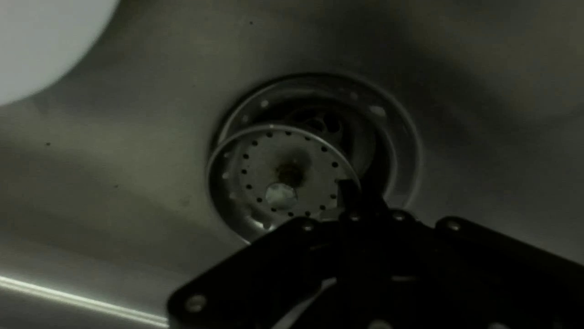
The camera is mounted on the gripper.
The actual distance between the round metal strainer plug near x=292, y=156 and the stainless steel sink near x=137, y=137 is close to 3.5 in.
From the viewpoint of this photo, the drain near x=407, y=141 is 7.1 in away.
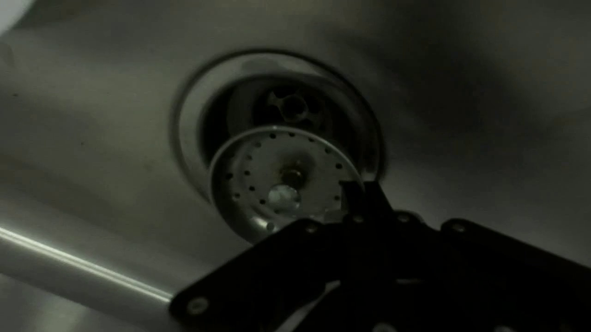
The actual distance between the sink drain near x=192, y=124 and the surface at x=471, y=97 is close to 5.6 in.
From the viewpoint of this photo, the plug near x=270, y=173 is 6.9 in away.
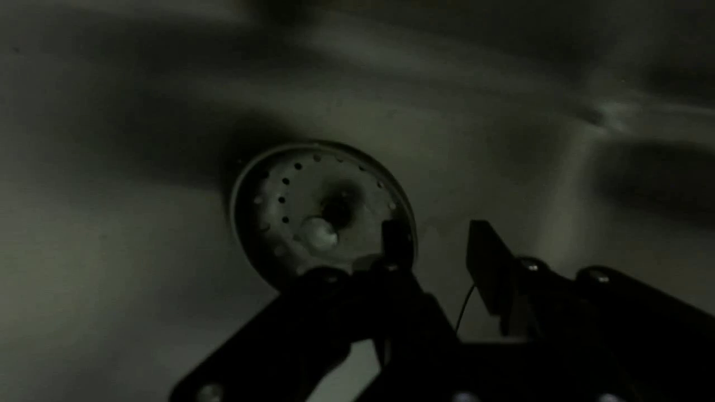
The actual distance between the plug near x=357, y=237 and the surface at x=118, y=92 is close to 4.2 in.
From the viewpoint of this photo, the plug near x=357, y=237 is 7.1 in away.
